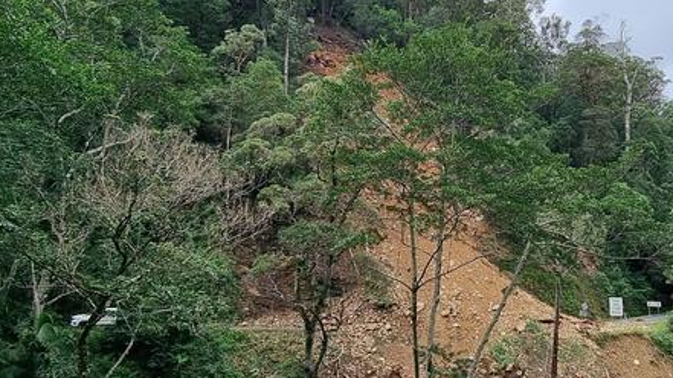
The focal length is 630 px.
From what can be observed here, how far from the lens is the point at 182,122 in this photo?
18379 millimetres

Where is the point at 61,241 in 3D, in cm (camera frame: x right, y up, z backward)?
(-472, -91, -1048)

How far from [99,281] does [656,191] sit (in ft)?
98.4

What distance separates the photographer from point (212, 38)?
3041 cm

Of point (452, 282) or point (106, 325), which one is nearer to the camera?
point (106, 325)

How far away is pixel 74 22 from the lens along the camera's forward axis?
1676 centimetres

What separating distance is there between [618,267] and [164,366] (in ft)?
77.1

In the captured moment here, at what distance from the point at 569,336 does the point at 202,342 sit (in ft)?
37.1

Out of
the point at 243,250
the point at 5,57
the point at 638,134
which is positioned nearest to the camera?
the point at 5,57

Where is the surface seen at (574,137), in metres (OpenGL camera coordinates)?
(12.93, 2.81, -35.31)

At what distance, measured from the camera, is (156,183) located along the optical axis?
36.3 feet

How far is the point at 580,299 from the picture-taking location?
1010 inches

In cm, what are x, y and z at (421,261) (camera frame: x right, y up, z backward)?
(289, -247, -2176)

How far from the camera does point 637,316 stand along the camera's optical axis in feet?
92.7

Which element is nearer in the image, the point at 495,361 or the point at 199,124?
the point at 495,361

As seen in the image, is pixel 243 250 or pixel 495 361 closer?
pixel 495 361

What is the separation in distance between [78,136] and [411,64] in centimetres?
990

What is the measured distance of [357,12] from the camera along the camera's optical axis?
1486 inches

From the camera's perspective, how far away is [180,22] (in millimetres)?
29391

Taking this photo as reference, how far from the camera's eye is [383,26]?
122 feet

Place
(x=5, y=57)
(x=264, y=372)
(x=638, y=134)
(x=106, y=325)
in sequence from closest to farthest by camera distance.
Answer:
1. (x=5, y=57)
2. (x=106, y=325)
3. (x=264, y=372)
4. (x=638, y=134)

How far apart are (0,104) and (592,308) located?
75.5ft

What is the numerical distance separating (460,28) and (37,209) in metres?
8.26
